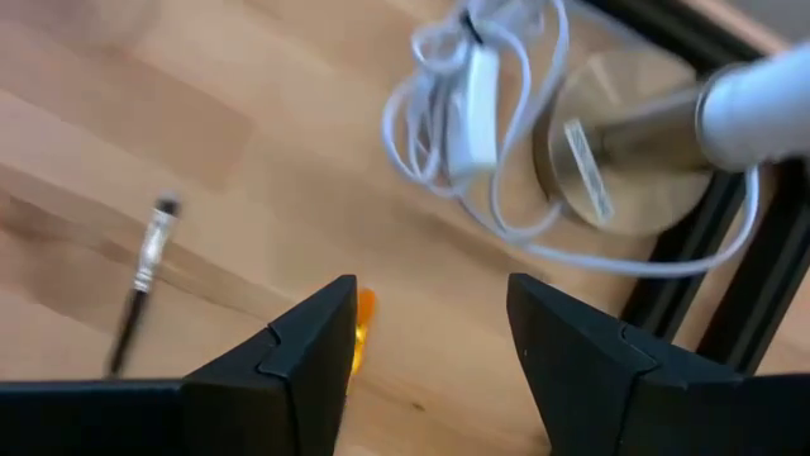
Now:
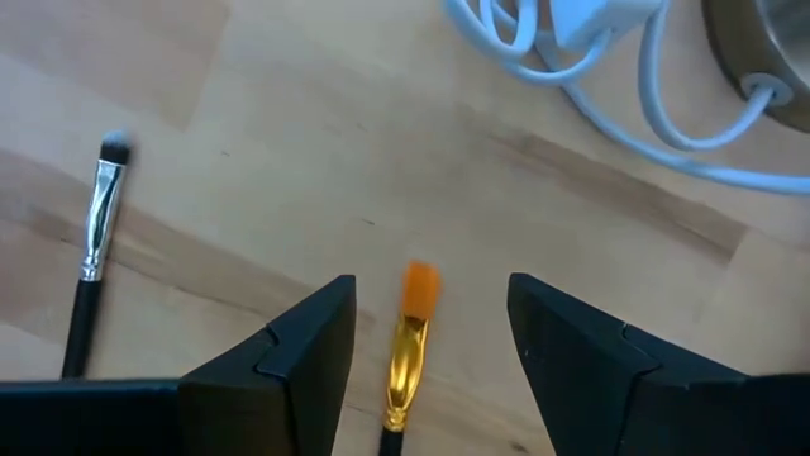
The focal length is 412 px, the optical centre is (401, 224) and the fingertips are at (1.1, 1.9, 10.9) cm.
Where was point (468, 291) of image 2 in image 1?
[394, 309]
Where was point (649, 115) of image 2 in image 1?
[493, 214]
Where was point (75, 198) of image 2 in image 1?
[131, 232]
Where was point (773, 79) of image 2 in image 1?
[560, 199]
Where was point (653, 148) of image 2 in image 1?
[499, 232]
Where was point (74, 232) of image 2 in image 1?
[128, 256]
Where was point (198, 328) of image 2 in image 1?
[216, 328]
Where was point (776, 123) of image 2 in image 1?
[568, 221]
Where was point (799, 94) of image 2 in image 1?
[571, 209]
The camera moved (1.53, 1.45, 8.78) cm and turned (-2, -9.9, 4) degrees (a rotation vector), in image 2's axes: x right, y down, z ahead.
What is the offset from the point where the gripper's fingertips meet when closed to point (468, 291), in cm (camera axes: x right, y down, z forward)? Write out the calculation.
Same point in image 1: (394, 309)
Lens distortion: small
Corrected for the turn = (394, 309) rotated by (2, 9.9, -4) degrees = (471, 293)
Shift in x = 471 - 468 = 3 px, too small to triangulate
Estimated depth: about 13.9 cm
Right of the camera = (x - centre x) * depth / focal length = (468 - 401) * 13.9 / 412 = 2.3 cm
Down from the camera = (y - centre y) * depth / focal length = (291 - 224) * 13.9 / 412 = 2.3 cm
Offset = (right, down, depth) - fingertips = (2.3, 2.3, 13.9) - (1.1, 1.9, 10.9) = (1.2, 0.4, 3.0) cm
Between the fingers? no
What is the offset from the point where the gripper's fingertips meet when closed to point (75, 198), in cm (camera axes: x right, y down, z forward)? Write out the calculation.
Same point in image 1: (131, 232)
Lens distortion: small
Corrected for the turn = (131, 232) rotated by (2, 9.9, -4) degrees = (224, 232)
Shift in x = 224 - 75 = 149 px
Pixels from centre = 224 - 401 = -177 px
Depth = (focal length * move right - pixels from centre * move ahead) / shift = (412 * 1.53 - (-177) * 8.78) / 149 = (630.36 - (-1554.06)) / 149 = 2184.42 / 149 = 14.7 cm
Right of the camera: about -11.8 cm
Down from the camera: about -0.9 cm
Offset = (right, down, depth) - fingertips = (-11.8, -0.9, 14.7) - (1.1, 1.9, 10.9) = (-12.9, -2.8, 3.8) cm
Between the fingers? no
